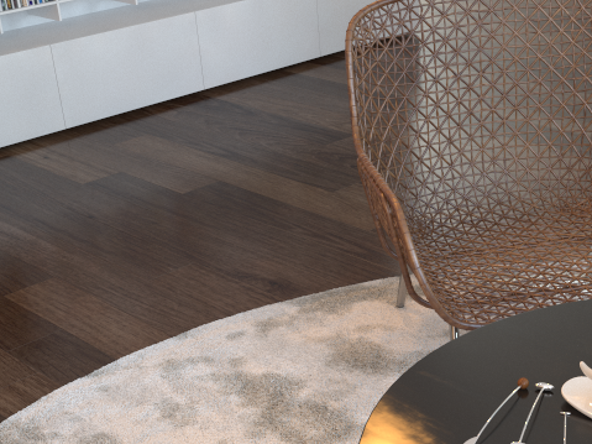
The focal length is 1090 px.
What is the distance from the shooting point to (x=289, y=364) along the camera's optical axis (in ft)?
7.91

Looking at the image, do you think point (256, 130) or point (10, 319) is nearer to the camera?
point (10, 319)

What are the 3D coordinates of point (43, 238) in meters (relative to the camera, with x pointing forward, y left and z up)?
(3.24, 0.73, -0.05)

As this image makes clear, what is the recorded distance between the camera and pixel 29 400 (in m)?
2.37

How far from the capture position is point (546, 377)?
4.50ft

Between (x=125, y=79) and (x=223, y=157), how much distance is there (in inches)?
27.5

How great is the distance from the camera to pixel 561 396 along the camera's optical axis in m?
1.33

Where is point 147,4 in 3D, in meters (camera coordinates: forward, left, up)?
(4.64, 0.60, 0.87)

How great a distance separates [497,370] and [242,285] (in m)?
1.49

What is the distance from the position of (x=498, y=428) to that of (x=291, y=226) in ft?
6.35

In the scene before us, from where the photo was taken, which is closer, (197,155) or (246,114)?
(197,155)

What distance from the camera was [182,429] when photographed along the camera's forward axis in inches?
86.3

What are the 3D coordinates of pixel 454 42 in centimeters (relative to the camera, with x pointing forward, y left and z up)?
(511, -73, 81)

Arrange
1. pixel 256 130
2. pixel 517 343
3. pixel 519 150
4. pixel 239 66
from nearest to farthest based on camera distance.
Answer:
pixel 517 343, pixel 519 150, pixel 256 130, pixel 239 66

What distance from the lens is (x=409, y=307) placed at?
262cm

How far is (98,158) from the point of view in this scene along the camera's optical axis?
3.88 m

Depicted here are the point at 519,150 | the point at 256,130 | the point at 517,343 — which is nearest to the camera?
the point at 517,343

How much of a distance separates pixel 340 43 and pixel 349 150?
1327mm

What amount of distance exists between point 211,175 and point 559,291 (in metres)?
1.67

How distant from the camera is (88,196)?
11.6ft

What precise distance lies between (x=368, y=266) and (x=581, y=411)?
5.29ft

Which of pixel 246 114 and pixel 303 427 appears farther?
pixel 246 114

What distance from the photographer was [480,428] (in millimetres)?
1274
